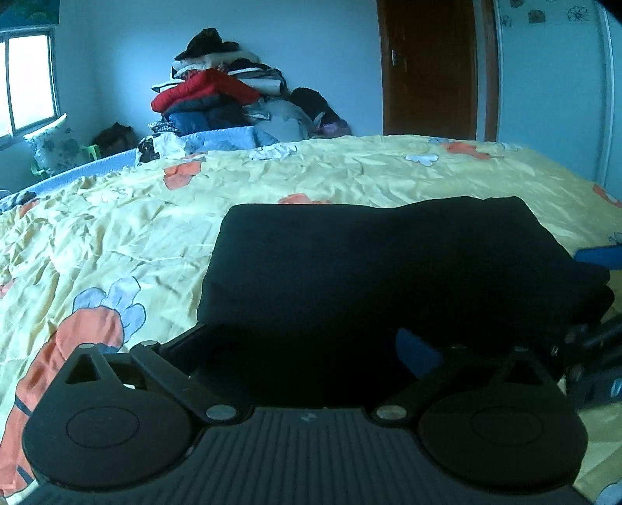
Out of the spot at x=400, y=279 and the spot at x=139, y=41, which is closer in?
the spot at x=400, y=279
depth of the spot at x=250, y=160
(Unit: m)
0.53 metres
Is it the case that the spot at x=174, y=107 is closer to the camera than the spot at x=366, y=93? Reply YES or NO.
YES
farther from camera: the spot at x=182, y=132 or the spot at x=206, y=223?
the spot at x=182, y=132
